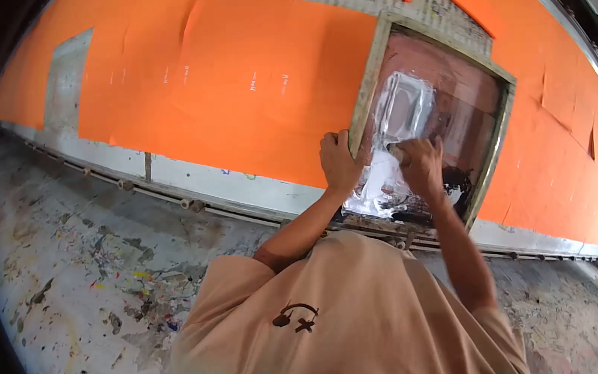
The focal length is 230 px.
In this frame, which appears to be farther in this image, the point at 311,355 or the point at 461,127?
the point at 461,127

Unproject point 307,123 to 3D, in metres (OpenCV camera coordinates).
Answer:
(0.019, -0.161, 0.576)

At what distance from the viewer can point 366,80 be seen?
46.4cm

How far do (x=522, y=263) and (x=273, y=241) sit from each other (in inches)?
90.15

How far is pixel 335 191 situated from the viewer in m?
0.503

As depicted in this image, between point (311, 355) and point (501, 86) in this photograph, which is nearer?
point (311, 355)

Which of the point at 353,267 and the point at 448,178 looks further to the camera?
the point at 448,178

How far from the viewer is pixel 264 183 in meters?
0.614

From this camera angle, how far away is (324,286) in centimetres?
26.6

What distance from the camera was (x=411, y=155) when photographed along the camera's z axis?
442 mm

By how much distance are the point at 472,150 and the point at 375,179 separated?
0.316 m

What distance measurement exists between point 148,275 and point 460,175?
4.056 ft

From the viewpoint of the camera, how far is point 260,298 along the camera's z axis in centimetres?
24.8

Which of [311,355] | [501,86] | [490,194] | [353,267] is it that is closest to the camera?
[311,355]

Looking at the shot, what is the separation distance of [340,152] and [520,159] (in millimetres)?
639

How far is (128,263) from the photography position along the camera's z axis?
0.811m

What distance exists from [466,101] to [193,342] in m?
0.739

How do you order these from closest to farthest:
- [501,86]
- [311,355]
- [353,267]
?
[311,355], [353,267], [501,86]

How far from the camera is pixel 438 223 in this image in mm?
396

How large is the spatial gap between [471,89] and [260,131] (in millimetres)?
597

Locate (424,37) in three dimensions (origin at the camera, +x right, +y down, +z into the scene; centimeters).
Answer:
(30.1, -38.4, 42.9)

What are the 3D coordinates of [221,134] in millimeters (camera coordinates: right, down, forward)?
(-212, -139, 589)

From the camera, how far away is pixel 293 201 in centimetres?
62.2
